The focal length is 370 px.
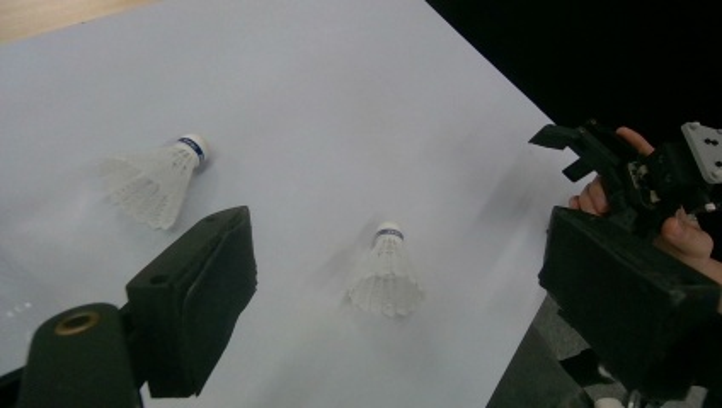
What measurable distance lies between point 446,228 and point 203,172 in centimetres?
24.0

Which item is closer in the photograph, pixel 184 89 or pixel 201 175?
pixel 201 175

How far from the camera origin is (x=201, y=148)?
0.994 ft

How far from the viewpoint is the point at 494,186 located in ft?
1.41

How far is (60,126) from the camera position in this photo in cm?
29.2

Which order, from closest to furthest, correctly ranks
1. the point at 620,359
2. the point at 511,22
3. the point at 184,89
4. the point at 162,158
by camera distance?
the point at 620,359
the point at 162,158
the point at 184,89
the point at 511,22

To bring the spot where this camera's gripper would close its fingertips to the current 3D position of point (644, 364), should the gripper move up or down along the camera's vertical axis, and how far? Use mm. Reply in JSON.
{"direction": "down", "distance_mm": 22}

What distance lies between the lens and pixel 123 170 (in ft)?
0.91

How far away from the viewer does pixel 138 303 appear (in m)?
0.06

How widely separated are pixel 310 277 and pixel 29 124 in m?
0.25

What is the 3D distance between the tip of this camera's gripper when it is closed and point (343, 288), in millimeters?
219

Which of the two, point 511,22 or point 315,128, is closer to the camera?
point 315,128

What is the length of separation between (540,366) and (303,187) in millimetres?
389

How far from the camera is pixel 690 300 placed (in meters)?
0.06

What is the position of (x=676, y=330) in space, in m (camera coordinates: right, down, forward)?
(0.054, 0.022, 0.063)

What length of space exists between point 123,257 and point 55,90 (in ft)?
0.51

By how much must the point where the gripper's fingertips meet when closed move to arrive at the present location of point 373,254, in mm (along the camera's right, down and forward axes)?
(1, 36, 206)

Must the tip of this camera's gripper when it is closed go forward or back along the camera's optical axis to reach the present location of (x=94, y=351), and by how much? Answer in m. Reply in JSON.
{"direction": "back", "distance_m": 0.059}

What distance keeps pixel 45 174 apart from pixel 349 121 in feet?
0.87

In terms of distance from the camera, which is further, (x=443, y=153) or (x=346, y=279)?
(x=443, y=153)

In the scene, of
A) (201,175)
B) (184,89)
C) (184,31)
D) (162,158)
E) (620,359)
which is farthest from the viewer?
(184,31)

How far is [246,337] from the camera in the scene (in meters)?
0.28

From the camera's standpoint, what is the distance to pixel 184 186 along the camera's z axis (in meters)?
0.29

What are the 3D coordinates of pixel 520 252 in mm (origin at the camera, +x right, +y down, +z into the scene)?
(174, 53, 404)

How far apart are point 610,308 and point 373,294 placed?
0.859 ft

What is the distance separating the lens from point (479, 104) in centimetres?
48.1

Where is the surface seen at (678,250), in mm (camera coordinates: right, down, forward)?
(279, 41, 322)
